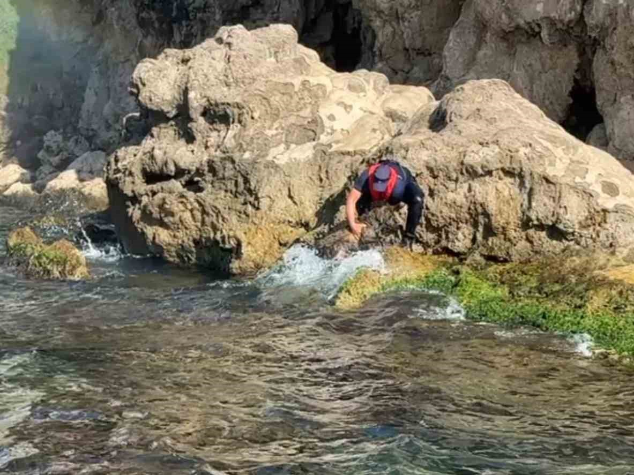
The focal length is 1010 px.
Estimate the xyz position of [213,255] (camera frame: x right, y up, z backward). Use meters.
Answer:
(-1.80, -0.31, -17.51)

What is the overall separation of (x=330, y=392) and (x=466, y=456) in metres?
2.03

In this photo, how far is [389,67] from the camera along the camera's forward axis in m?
28.6

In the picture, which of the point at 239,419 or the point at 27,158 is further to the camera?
the point at 27,158

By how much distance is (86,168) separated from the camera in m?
36.4

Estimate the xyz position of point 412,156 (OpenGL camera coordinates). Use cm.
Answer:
(138, 117, -1445)

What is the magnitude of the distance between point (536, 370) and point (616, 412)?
1378mm

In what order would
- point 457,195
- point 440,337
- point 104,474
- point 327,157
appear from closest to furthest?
point 104,474 < point 440,337 < point 457,195 < point 327,157

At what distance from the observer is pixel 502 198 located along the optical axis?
13.8 metres

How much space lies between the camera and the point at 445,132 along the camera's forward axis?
582 inches

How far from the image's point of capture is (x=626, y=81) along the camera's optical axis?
1889 centimetres

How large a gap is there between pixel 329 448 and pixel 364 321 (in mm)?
4389

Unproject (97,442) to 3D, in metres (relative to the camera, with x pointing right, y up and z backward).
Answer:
(-1.74, -1.62, -8.02)

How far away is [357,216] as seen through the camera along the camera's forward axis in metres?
14.8

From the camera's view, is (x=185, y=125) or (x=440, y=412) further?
(x=185, y=125)

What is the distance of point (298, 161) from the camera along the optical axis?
55.5 feet

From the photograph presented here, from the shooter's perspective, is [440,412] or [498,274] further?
[498,274]

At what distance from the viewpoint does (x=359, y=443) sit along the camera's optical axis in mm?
7978

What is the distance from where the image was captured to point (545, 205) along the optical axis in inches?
527

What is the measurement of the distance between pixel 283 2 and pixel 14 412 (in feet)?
93.0

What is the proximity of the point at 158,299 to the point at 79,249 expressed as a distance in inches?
240

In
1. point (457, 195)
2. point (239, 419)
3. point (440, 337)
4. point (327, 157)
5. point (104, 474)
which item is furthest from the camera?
point (327, 157)

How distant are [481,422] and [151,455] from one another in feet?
8.94
